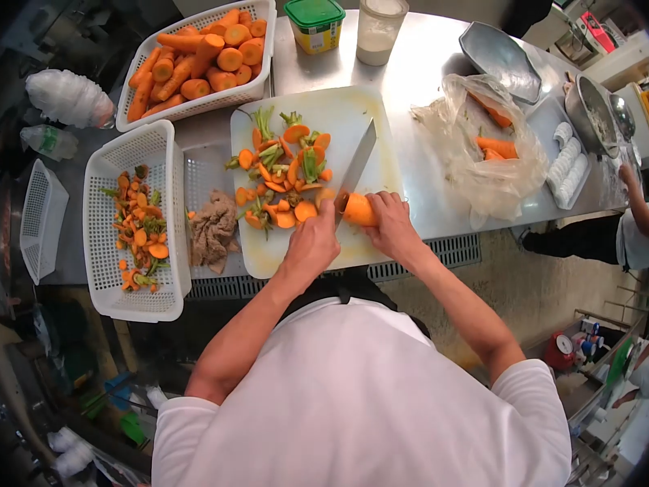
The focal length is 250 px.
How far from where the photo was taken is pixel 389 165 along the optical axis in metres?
0.488

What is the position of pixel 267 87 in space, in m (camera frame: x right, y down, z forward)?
(-0.144, -0.390, 0.523)

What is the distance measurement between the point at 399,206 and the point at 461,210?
8.16 inches

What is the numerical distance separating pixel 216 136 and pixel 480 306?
25.43 inches

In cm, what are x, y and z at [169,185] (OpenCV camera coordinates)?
(-31.1, -11.7, 41.9)

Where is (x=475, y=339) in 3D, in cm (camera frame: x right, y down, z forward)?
(24.3, 15.5, 32.8)

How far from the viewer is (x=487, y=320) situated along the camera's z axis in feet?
1.050

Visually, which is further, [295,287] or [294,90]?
[294,90]

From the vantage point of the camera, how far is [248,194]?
48.3 centimetres

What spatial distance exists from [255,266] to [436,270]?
0.347 m

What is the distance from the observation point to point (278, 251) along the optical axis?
0.501 meters

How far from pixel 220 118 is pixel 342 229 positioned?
0.390 metres

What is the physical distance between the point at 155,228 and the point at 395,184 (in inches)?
21.70

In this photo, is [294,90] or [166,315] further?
[294,90]

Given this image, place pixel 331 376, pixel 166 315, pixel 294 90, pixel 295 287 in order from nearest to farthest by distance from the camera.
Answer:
pixel 331 376 < pixel 295 287 < pixel 166 315 < pixel 294 90

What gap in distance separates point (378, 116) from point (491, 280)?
5.037 feet

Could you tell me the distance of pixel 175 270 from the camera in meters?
0.421

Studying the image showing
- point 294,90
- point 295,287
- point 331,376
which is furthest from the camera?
point 294,90

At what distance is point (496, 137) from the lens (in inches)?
19.85

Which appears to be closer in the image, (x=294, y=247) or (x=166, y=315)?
(x=294, y=247)

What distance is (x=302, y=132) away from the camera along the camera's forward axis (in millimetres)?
460

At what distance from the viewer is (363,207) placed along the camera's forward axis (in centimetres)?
43.8

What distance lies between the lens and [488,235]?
143.3 centimetres
